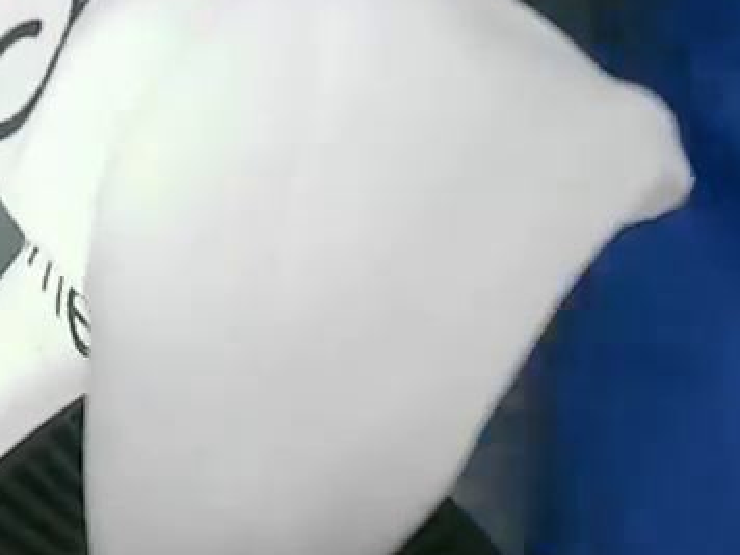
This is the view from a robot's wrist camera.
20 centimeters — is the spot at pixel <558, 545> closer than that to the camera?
no
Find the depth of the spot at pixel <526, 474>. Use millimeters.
260 millimeters
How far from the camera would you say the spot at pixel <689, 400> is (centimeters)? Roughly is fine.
24 centimeters
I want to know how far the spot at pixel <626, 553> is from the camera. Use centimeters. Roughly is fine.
25 centimeters
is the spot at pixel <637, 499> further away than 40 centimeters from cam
no
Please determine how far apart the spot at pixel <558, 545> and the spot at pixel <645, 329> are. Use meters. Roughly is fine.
0.06 meters
